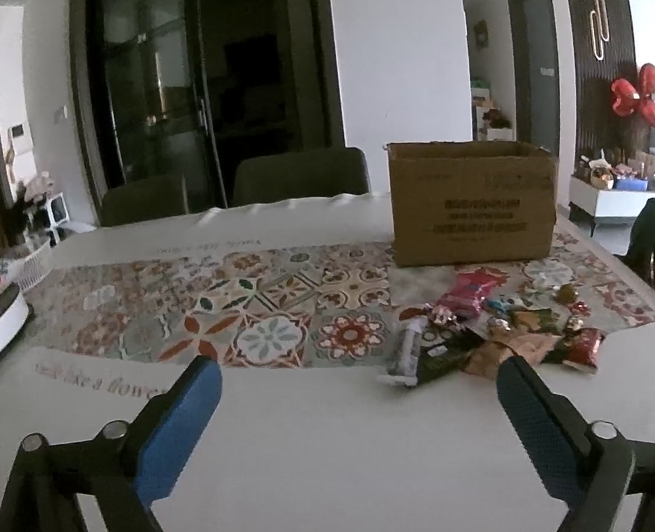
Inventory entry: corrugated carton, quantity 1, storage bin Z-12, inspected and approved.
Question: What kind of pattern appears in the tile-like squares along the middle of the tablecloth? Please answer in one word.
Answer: Floral

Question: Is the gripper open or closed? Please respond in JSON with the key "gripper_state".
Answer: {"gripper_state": "open"}

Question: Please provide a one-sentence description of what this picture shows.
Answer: A robot gripper with two blue-padded fingers faces a table on which a cardboard box and a pile of wrapped items rest, with chairs and a dark glass-paneled door in the background.

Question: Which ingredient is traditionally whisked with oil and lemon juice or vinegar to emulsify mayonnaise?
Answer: Egg yolk

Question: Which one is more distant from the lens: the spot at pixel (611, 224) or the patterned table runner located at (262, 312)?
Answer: The spot at pixel (611, 224).

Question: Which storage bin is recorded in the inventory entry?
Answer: The recorded storage bin is Z-12.

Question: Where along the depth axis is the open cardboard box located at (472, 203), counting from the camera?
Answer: 0.407 metres.

